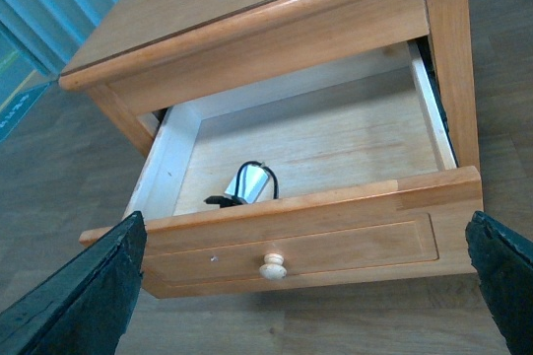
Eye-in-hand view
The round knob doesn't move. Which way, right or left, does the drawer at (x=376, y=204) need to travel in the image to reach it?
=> left
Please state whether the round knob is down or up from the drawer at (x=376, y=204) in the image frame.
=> down
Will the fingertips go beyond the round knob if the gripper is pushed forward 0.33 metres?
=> Yes.
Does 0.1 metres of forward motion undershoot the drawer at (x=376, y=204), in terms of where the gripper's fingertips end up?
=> Yes.
